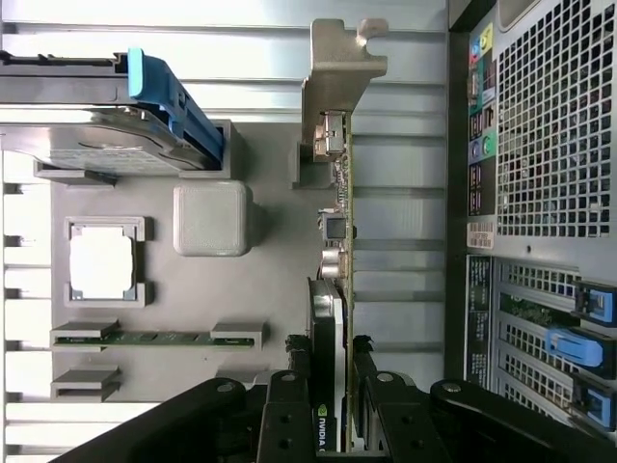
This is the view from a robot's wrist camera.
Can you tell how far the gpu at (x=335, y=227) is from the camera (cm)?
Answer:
14.9 cm
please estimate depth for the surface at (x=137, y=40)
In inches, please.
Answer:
11.3 in
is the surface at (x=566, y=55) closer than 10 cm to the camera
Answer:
no
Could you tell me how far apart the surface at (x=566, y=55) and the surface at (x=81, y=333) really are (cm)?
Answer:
32.6 cm
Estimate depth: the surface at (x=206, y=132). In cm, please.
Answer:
20.8 cm
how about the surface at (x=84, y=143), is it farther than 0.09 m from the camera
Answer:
yes
